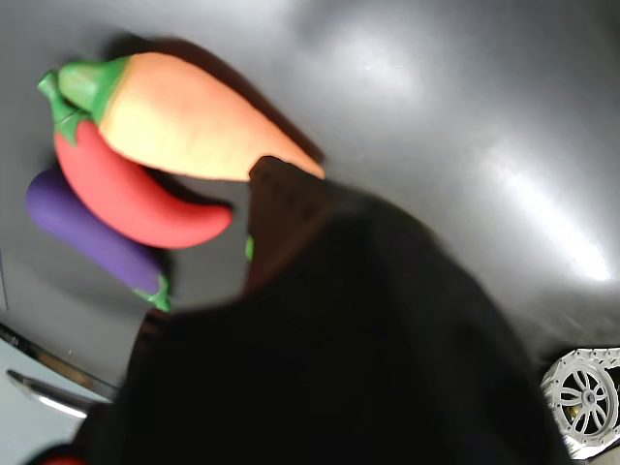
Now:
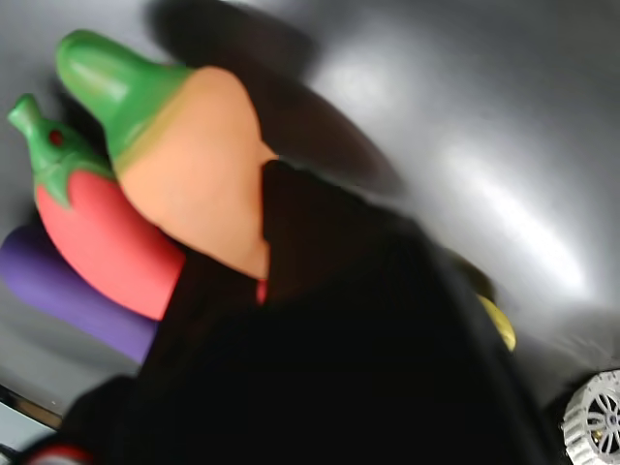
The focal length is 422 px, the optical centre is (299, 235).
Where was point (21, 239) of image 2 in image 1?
[45, 179]
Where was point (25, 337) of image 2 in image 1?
[47, 280]
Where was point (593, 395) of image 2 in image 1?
[569, 370]
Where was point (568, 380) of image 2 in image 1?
[542, 352]
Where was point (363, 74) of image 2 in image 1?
[270, 52]
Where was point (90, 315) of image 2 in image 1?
[91, 239]
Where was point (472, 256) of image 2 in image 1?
[393, 199]
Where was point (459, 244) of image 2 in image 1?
[378, 188]
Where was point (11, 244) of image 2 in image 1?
[37, 185]
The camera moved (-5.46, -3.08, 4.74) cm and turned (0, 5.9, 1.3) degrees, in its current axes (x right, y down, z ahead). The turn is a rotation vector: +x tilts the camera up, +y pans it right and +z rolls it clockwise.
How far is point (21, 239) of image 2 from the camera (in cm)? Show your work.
In image 1: (45, 179)
Lens distortion: too large to triangulate
Depth ≈ 14.8 cm
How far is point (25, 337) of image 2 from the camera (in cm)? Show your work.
In image 1: (47, 280)
Lens distortion: too large to triangulate
Depth ≈ 25.3 cm
